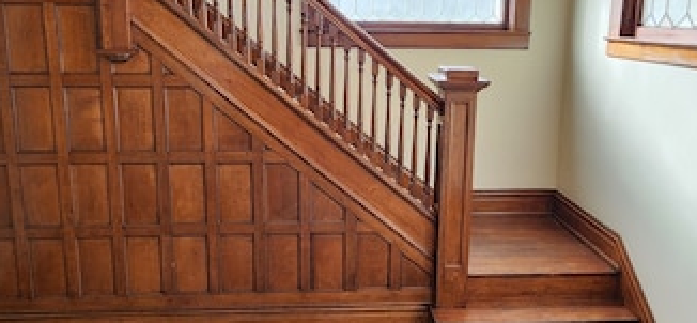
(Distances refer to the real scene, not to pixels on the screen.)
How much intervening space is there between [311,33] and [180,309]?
70.2 inches

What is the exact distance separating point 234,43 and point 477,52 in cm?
177

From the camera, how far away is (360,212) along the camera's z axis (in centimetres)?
298

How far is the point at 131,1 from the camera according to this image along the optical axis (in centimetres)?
260

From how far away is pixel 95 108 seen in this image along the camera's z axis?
107 inches

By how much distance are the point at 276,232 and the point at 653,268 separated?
1899 mm

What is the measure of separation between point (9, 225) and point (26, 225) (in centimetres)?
8

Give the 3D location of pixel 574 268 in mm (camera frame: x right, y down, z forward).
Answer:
(1238, 580, 3216)

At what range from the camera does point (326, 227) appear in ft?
9.85

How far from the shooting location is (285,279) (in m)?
3.07

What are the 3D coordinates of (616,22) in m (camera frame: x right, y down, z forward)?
(1.50, -0.78, 3.19)

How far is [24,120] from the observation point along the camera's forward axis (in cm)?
271

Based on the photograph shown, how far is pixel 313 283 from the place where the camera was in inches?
121

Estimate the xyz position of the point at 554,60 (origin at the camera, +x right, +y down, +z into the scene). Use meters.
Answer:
(1.39, -0.69, 3.84)

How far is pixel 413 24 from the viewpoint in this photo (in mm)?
3720

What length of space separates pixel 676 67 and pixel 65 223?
10.1 feet

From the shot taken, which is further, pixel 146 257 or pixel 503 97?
pixel 503 97

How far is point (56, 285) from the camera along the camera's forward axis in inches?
116

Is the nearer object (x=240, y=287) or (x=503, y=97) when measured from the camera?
(x=240, y=287)

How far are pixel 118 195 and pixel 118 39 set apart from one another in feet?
2.59

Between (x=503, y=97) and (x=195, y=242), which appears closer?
(x=195, y=242)
